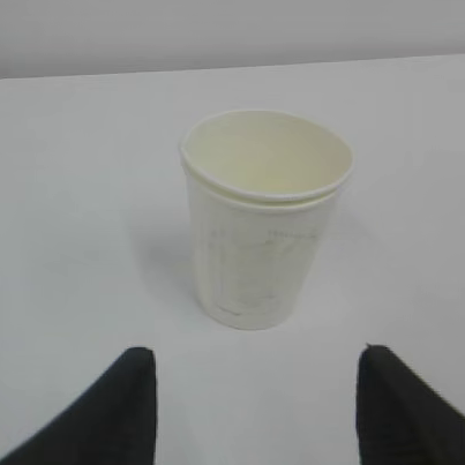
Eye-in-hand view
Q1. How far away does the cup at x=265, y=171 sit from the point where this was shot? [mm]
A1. approx. 269 mm

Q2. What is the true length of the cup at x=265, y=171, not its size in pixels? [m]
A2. approx. 0.100 m

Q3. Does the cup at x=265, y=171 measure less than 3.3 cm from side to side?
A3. no

